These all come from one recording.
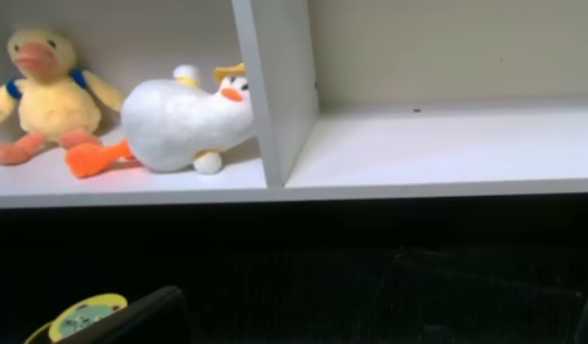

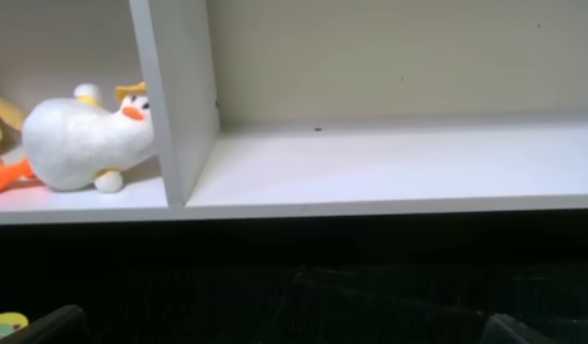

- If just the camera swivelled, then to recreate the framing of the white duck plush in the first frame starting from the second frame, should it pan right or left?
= left
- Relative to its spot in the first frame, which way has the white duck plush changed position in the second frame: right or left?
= left
